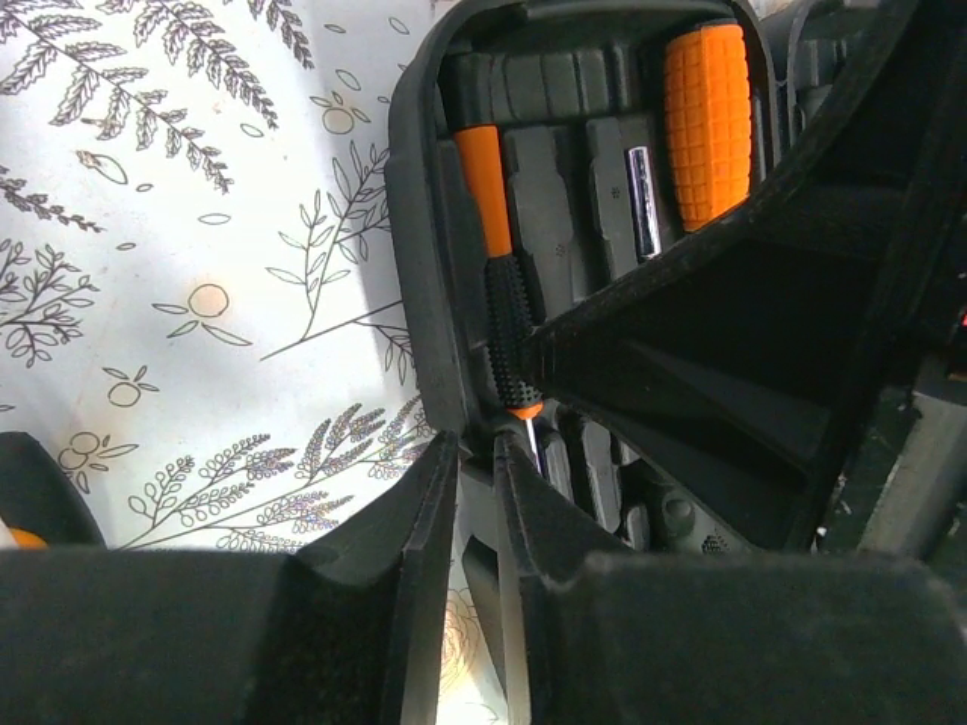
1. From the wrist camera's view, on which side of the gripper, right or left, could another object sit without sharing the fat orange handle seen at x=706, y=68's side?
left
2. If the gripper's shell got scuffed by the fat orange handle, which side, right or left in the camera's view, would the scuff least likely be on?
left
